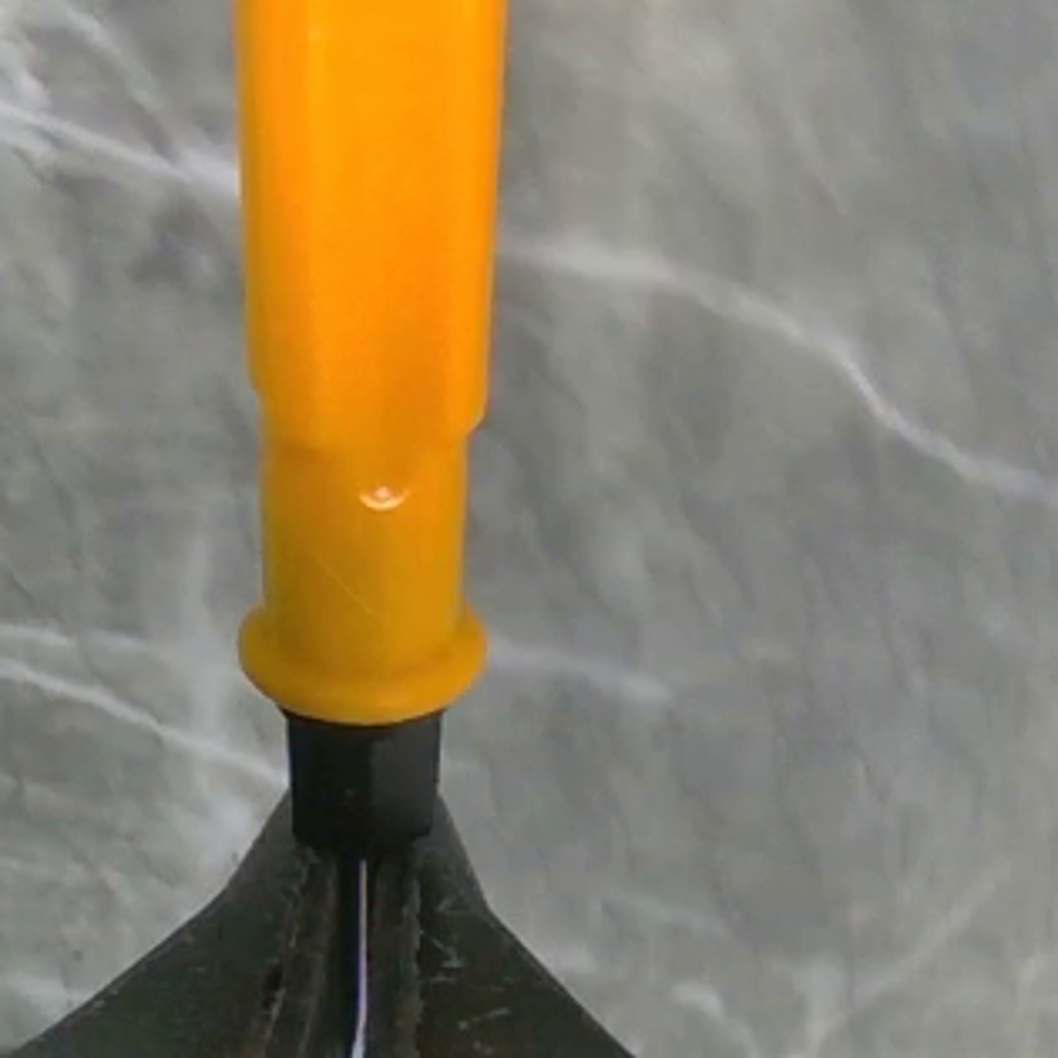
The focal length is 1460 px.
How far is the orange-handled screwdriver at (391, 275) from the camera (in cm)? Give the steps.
Real span ≈ 1.7 cm
Edges: (246, 275), (492, 275)
Span in pixels = 492 − 246 = 246 px
Depth = focal length × real span / span in pixels = 1460 × 1.7 / 246 = 10.1 cm
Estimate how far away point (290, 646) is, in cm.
11.2
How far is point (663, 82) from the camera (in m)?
0.13
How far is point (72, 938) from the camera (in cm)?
17.9
